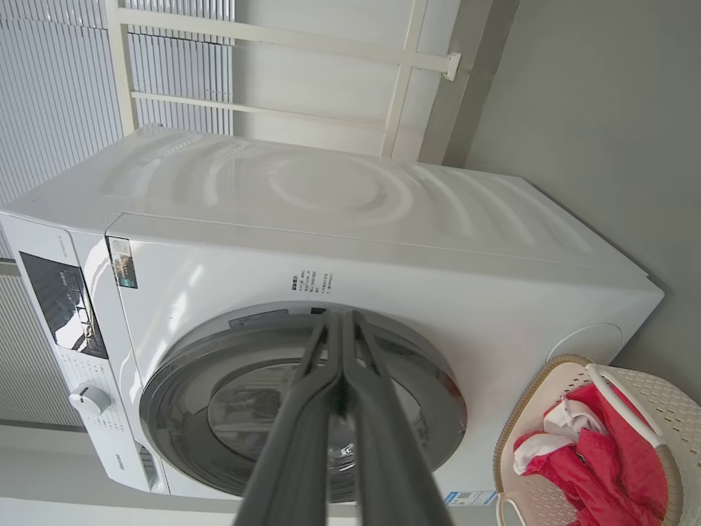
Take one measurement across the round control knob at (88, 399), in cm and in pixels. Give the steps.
Real size: about 5.4 cm
Endpoints: (76, 387), (102, 413)
Apparent size = sqrt((102 - 76)^2 + (413 - 387)^2) = 37 px
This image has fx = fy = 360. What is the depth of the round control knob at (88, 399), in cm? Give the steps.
Distance from the camera = focal length * real size / apparent size = 360 * 5.4 / 37 = 52.5 cm
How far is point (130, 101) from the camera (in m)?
1.08
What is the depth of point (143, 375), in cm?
51.8
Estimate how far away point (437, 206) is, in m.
0.59
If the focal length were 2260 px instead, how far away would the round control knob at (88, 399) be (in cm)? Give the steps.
Distance from the camera = focal length * real size / apparent size = 2260 * 5.4 / 37 = 329.8 cm
